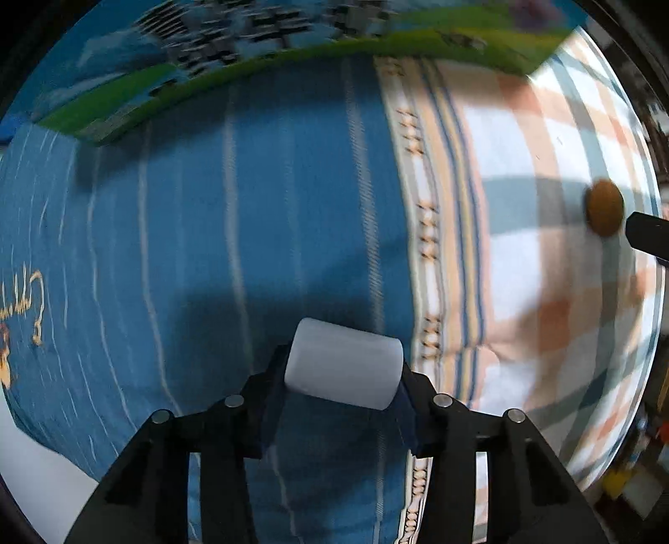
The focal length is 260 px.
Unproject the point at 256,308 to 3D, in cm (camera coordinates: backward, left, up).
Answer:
(-9.7, 3.2, -0.9)

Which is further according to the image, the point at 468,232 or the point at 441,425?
the point at 468,232

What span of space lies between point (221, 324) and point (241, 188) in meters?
0.06

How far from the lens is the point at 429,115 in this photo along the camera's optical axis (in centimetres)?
8.3

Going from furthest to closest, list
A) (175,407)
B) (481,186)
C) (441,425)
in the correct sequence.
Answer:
(175,407) > (481,186) > (441,425)

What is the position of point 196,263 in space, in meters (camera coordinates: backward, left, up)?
(-0.094, 0.058, 0.009)

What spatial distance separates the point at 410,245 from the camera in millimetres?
93

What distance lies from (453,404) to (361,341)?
1.52 inches

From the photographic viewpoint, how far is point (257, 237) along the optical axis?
0.09m

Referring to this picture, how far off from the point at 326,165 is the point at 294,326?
63 mm

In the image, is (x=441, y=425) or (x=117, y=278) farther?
(x=117, y=278)

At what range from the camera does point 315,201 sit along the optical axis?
90 millimetres

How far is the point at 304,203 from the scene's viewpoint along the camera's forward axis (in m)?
0.09

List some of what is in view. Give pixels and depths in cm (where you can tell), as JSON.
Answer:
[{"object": "small white cylinder", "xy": [343, 368], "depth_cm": 8.6}, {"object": "brown walnut-like ball", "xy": [603, 208]}]

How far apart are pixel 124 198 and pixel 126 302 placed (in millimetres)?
54

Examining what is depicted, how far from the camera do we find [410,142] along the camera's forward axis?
85 millimetres

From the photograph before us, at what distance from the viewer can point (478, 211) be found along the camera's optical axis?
0.09 meters

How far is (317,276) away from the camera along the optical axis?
0.312 feet
